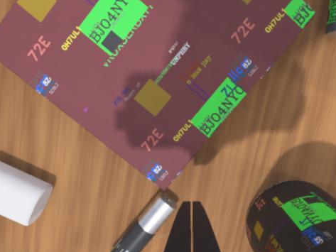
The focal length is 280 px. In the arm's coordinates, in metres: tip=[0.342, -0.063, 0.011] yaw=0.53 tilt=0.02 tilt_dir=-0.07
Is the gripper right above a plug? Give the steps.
Plug: pixel (7, 190)
Where the gripper would land: (190, 177)
Offset right in the picture ≈ -0.127 m
Offset up in the picture ≈ 0.001 m
Picture right, in the arm's axes = (cos(yaw), sin(yaw)) = (cos(0.53), sin(0.53)) = (0.863, 0.506)
Picture up, in the arm's axes = (-sin(yaw), cos(yaw)) = (-0.506, 0.863)
Move = offset right × picture right + offset up × picture up = -0.127 × (0.863, 0.506) + 0.001 × (-0.506, 0.863) = (-0.110, -0.063) m
Target = tip + move = (0.342, -0.063) + (-0.110, -0.063) = (0.232, -0.126) m
Distance to move = √((-0.110)² + (-0.063)²) = 0.127 m
Lined up (within 0.02 m)? 0.127 ≥ 0.02, so no
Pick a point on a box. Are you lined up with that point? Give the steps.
Box: pixel (149, 50)
Where the gripper would land: (190, 177)
Offset right in the picture ≈ -0.026 m
Offset up in the picture ≈ 0.094 m
Picture right, in the arm's axes = (cos(yaw), sin(yaw)) = (cos(0.53), sin(0.53)) = (0.863, 0.506)
Picture up, in the arm's axes = (-sin(yaw), cos(yaw)) = (-0.506, 0.863)
Move = offset right × picture right + offset up × picture up = -0.026 × (0.863, 0.506) + 0.094 × (-0.506, 0.863) = (-0.070, 0.068) m
Target = tip + move = (0.342, -0.063) + (-0.070, 0.068) = (0.272, 0.005) m
Distance to move = √((-0.070)² + 0.068²) = 0.098 m
Lined up (within 0.02 m)? 0.098 ≥ 0.02, so no
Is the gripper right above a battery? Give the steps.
Battery: pixel (142, 231)
Where the gripper would land: (190, 177)
Offset right in the picture ≈ -0.036 m
Offset up in the picture ≈ -0.036 m
Picture right, in the arm's axes = (cos(yaw), sin(yaw)) = (cos(0.53), sin(0.53)) = (0.863, 0.506)
Picture up, in the arm's axes = (-sin(yaw), cos(yaw)) = (-0.506, 0.863)
Move = offset right × picture right + offset up × picture up = -0.036 × (0.863, 0.506) + (-0.036) × (-0.506, 0.863) = (-0.013, -0.049) m
Target = tip + move = (0.342, -0.063) + (-0.013, -0.049) = (0.329, -0.112) m
Distance to move = √((-0.013)² + (-0.049)²) = 0.051 m
Lined up (within 0.02 m)? 0.051 ≥ 0.02, so no
